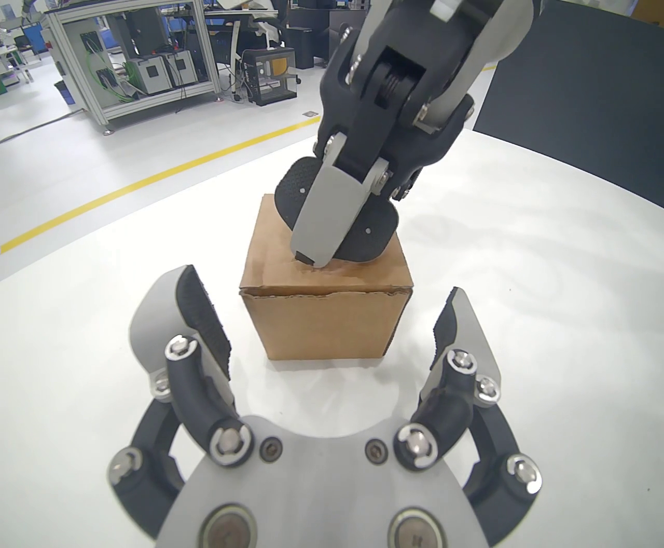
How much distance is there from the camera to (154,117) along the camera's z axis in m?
2.341

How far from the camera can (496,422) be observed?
75 millimetres

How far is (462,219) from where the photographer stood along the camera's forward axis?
276 mm

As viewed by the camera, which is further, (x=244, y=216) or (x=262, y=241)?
(x=244, y=216)

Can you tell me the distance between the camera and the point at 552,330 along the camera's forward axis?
18.7 cm

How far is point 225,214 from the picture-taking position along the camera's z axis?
0.287 meters

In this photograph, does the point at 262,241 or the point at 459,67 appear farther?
the point at 262,241

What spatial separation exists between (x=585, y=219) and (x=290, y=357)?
1.233 ft

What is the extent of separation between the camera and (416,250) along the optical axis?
247 mm

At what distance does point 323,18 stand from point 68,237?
13.665ft

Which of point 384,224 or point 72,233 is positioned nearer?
point 384,224

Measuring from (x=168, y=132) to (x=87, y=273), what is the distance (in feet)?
8.202

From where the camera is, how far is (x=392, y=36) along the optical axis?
0.060 m

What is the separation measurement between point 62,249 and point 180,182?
156.5 cm

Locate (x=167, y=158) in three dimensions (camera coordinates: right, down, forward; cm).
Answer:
(-115.0, -87.7, 177.0)

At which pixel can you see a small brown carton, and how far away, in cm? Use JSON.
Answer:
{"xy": [325, 306], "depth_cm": 12.3}

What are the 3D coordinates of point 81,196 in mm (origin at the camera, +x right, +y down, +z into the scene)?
(-1541, -512, 1474)

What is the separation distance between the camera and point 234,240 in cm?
26.0
